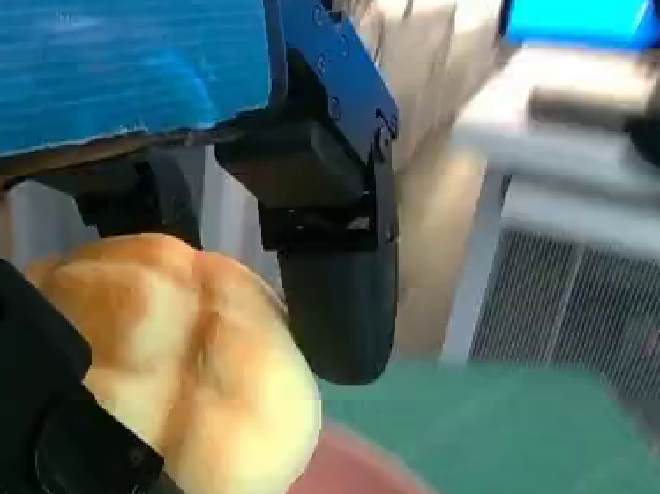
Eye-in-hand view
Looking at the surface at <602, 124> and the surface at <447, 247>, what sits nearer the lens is the surface at <602, 124>.
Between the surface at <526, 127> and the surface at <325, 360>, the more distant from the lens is the surface at <526, 127>.
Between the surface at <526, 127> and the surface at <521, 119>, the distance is 2.2 centimetres.
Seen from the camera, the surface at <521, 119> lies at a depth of 99.9 centimetres.
